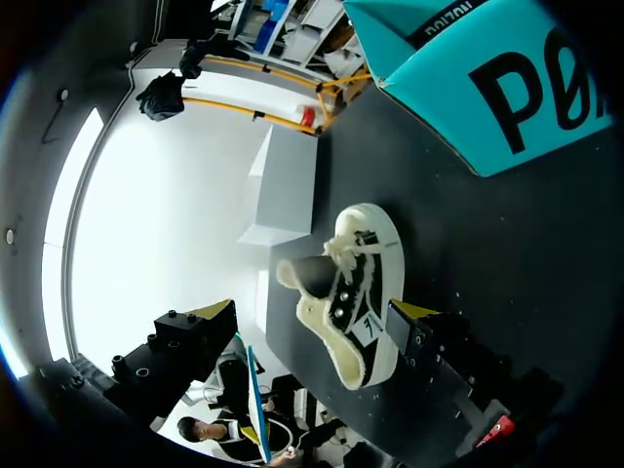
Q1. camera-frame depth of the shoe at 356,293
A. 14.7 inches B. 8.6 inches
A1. B

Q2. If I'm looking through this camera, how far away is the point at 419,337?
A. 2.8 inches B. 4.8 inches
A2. A

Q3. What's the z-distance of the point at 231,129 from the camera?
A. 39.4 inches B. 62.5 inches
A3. B

